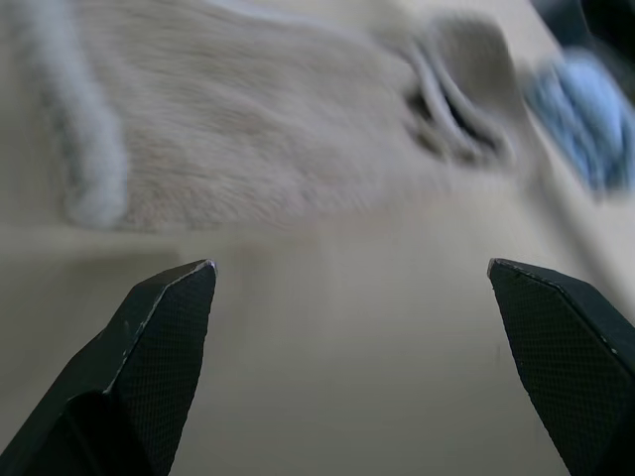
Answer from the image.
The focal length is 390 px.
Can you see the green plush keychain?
nope
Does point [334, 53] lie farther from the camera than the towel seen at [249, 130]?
yep
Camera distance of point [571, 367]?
I'd say 68 mm.
